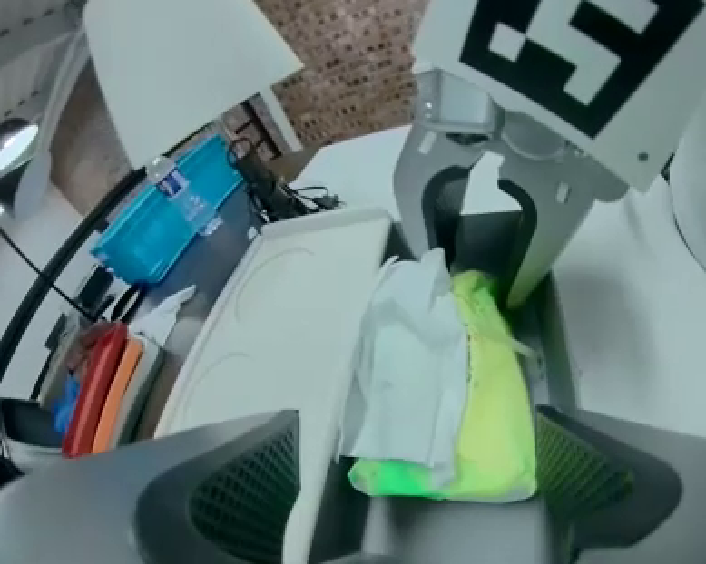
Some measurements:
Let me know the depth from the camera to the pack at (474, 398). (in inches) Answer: It's about 4.6 inches away.
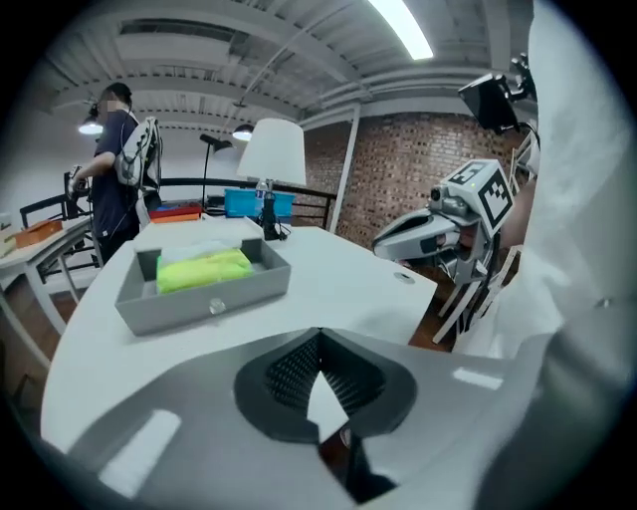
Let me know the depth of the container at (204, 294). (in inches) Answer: It's about 6.2 inches away.
